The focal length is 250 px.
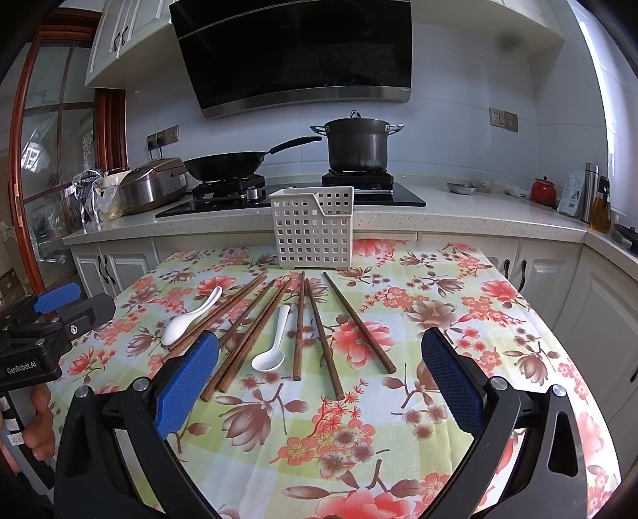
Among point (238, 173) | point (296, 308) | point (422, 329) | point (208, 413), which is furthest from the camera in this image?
point (238, 173)

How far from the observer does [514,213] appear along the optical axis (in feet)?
1.656

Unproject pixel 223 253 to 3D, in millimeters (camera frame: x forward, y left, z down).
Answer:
(571, 238, -25)

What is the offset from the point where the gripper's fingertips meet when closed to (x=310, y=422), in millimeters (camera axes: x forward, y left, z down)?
(59, 10, 105)

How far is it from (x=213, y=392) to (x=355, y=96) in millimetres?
1016

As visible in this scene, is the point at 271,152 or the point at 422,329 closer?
the point at 422,329

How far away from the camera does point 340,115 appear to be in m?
0.915

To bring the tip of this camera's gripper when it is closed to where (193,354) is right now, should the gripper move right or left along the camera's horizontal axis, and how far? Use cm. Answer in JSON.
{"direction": "left", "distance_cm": 5.3}

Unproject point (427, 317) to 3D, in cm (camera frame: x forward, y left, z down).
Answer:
(31.3, -14.8, 7.5)

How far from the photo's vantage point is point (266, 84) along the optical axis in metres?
0.776

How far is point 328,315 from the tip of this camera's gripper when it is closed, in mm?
213

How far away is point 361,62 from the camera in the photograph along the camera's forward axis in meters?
0.677

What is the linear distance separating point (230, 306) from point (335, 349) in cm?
18.3

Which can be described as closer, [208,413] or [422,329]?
[208,413]

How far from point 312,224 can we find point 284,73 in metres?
0.742

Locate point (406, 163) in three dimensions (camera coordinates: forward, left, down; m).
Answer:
(0.960, -0.372, -0.435)

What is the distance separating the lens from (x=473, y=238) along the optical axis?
0.496 meters

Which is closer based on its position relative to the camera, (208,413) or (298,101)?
(208,413)

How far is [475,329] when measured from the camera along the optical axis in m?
0.276

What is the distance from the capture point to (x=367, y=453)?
0.507 ft

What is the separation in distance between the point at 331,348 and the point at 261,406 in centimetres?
11.0

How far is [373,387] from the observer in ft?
0.726

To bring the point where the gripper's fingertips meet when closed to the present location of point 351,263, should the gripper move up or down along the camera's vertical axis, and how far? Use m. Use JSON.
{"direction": "up", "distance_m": 0.037}

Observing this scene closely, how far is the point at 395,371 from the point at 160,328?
0.336 m

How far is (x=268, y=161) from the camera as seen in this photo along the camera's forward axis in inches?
41.07

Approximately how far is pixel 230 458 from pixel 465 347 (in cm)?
28.1

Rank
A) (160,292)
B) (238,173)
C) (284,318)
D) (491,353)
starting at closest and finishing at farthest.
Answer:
(491,353) < (284,318) < (160,292) < (238,173)
